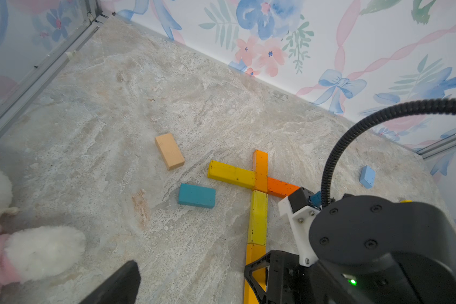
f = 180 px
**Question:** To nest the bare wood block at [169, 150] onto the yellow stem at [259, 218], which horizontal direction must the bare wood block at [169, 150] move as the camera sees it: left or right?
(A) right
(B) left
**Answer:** (A) right

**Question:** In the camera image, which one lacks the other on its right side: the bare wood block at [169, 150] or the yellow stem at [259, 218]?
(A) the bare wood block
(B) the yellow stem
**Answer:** (B) the yellow stem

